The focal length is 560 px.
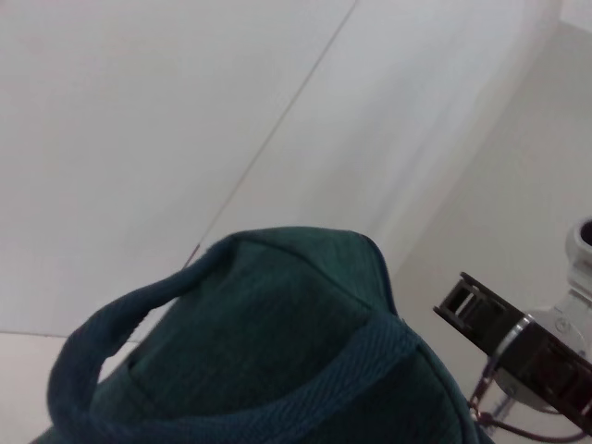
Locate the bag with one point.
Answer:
[277, 351]

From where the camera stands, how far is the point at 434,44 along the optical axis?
3.079 ft

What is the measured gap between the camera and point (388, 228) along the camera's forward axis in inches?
51.31

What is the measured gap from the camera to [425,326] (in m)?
1.63

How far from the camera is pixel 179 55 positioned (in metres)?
0.50

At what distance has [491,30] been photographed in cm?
113.7

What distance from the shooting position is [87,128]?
1.507 feet

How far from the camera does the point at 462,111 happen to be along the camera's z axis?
128.3 cm

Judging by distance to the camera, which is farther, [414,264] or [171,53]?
[414,264]

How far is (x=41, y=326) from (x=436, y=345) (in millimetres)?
1278

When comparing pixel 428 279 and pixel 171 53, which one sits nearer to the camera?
pixel 171 53

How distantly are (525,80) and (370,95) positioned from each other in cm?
99.4

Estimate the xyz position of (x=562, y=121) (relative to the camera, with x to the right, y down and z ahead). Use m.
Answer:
(0.773, -0.292, 1.612)

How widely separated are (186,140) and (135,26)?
0.14 metres

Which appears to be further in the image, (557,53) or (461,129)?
(557,53)

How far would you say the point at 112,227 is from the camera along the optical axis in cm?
54.5

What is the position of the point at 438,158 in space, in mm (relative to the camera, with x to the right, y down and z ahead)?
(352, -156, 1335)

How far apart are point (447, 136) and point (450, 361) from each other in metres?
0.68
